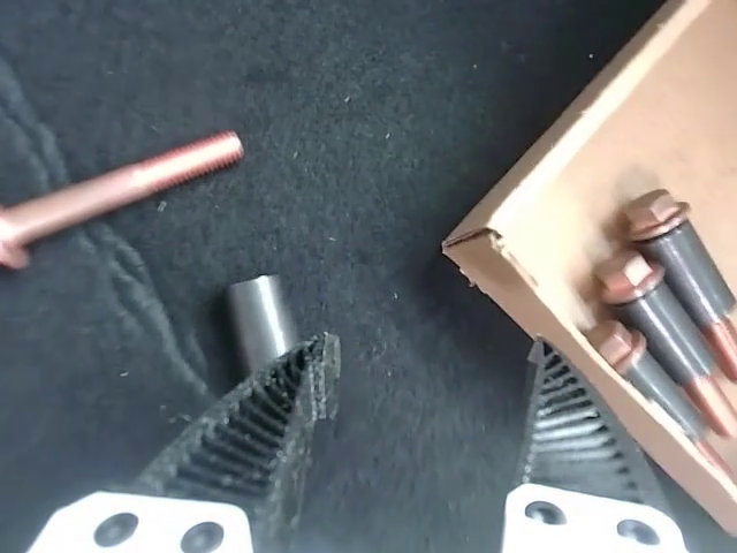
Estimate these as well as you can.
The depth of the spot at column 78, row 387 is 16 cm.
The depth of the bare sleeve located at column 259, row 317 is 17 cm.
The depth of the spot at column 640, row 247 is 20 cm.
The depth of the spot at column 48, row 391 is 16 cm.
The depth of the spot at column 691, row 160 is 21 cm.
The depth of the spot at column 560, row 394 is 10 cm.
